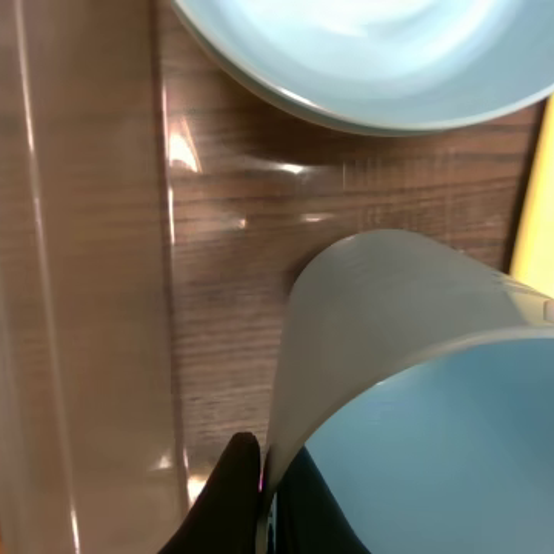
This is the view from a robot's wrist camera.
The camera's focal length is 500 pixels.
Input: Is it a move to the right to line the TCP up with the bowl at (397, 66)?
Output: Yes
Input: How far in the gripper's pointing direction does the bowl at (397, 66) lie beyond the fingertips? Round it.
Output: 9 cm ahead.
